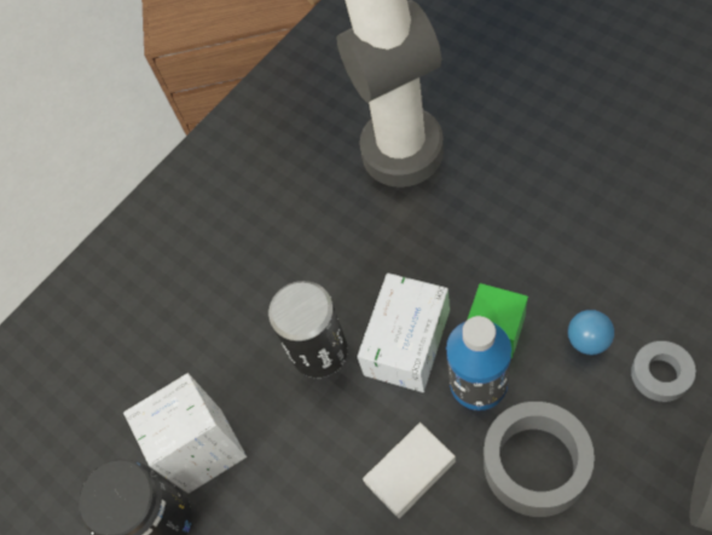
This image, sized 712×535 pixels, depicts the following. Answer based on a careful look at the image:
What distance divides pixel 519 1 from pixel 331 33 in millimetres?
259

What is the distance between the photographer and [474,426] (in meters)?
0.90

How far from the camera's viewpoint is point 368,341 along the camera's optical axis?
896mm

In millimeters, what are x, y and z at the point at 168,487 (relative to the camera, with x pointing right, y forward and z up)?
(-189, 841, -221)

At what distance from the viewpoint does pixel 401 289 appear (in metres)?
0.92

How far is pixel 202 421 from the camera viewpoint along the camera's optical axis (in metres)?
0.81

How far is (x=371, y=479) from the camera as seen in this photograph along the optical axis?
0.86 metres

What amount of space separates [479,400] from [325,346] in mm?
169

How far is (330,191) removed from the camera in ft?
3.48

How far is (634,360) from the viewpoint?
2.993ft

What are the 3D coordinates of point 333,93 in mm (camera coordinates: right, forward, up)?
(-31, 1129, 232)

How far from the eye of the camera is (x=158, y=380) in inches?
38.29

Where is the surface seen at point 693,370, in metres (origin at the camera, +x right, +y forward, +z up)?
(0.348, 0.880, -0.107)

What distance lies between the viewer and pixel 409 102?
939 mm
